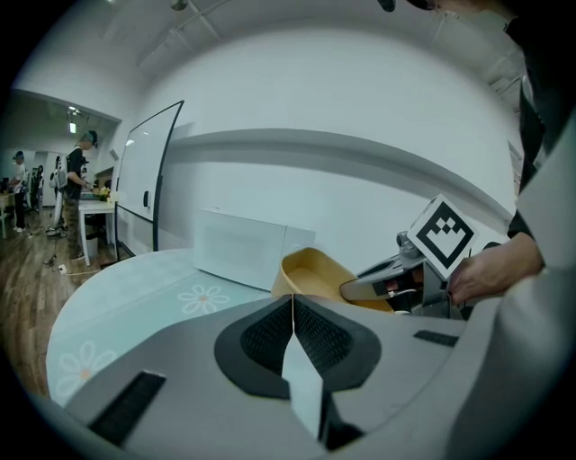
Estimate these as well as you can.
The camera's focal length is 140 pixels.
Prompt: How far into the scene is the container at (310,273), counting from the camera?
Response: about 221 mm

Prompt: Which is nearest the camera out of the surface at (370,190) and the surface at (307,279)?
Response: the surface at (307,279)

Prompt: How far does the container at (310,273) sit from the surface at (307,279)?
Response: about 15 mm

